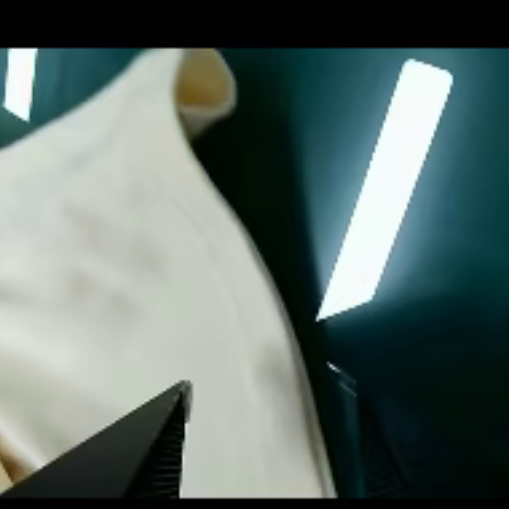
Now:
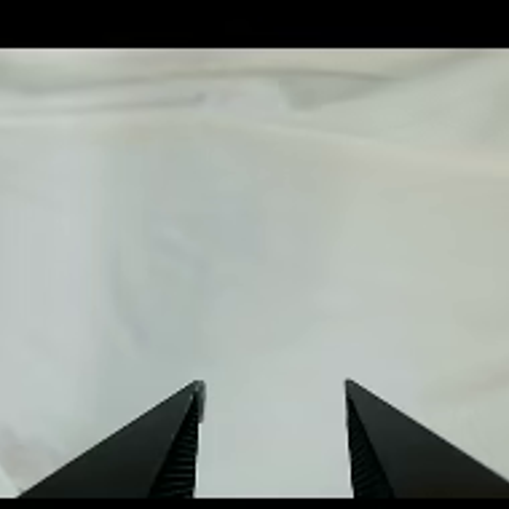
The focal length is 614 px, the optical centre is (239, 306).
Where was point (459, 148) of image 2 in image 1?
out of view
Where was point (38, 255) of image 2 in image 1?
out of view
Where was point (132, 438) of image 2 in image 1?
on the gripper
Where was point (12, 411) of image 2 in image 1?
out of view
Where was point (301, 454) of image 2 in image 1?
out of view
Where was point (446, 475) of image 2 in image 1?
on the gripper
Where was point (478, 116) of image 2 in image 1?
out of view
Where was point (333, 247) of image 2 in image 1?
out of view
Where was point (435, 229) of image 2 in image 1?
out of view
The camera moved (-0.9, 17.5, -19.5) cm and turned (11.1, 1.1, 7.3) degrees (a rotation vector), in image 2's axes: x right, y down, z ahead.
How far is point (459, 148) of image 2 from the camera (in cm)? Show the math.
In image 1: out of view, so can't triangulate
Depth by eye ≈ 34.7 cm
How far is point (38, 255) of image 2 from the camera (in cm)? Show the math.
In image 1: out of view, so can't triangulate
Depth by eye ≈ 50.1 cm
